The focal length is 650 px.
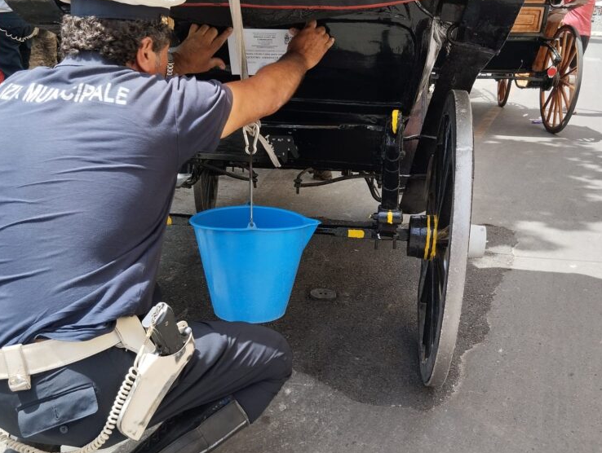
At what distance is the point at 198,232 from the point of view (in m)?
2.58

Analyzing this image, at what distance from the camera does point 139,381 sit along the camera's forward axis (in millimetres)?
1675

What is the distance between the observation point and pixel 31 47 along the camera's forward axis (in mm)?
5290

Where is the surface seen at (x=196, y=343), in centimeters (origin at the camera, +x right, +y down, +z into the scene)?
(-30, 34, 189)

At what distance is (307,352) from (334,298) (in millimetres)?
583

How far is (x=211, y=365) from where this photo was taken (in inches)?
74.3

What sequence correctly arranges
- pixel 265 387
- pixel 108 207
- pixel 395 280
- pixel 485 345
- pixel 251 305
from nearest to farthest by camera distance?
1. pixel 108 207
2. pixel 265 387
3. pixel 251 305
4. pixel 485 345
5. pixel 395 280

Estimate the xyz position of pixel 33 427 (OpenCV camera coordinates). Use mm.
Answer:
(-683, 514, 1664)

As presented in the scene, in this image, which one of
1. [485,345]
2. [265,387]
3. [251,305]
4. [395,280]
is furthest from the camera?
[395,280]

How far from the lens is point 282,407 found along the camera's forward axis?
260 centimetres

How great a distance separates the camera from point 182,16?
244cm

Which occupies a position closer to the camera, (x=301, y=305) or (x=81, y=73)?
(x=81, y=73)

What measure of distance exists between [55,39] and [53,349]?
13.7ft

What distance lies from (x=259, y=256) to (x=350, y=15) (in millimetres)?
1009

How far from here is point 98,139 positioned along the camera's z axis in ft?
5.70

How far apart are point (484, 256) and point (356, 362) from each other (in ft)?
5.48

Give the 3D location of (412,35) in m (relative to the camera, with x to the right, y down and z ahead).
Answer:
(0.45, -0.78, 2.69)

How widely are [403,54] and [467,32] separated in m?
0.30

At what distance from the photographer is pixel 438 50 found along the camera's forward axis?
2.98 m

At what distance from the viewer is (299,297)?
358cm

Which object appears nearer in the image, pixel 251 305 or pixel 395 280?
pixel 251 305

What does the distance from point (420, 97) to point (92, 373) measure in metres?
2.22
